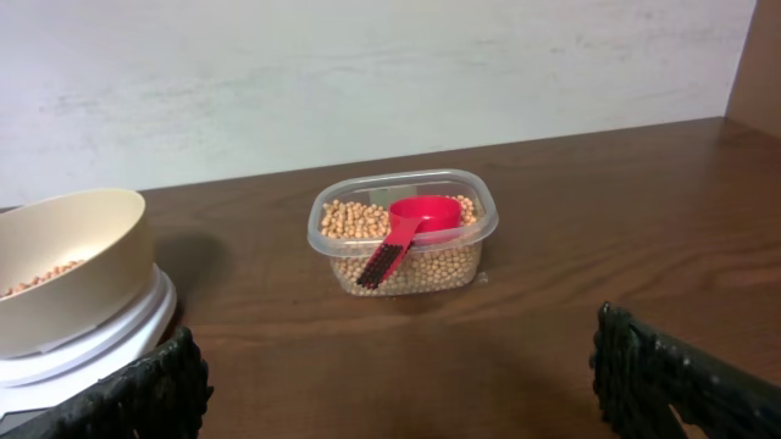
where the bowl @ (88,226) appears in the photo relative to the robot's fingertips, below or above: above
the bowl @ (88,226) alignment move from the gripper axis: 0.29 m to the left, 0.09 m down
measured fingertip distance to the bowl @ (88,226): 0.40 m
